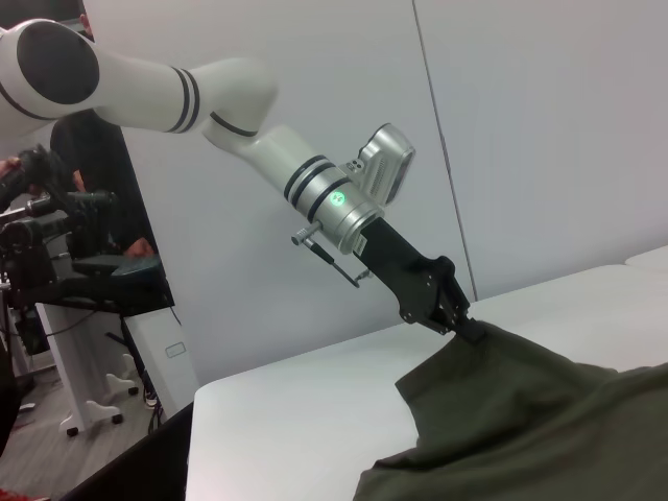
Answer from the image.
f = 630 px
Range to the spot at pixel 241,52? 81.9 cm
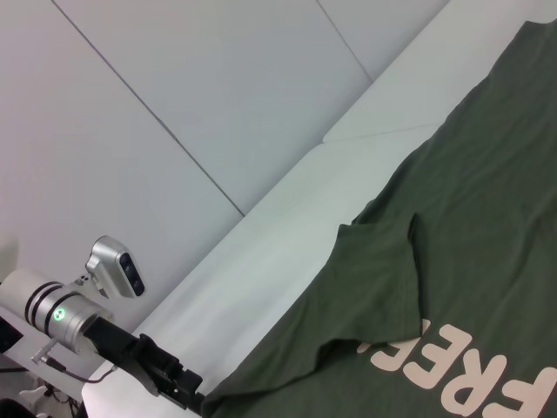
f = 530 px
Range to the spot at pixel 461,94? 73.3 cm
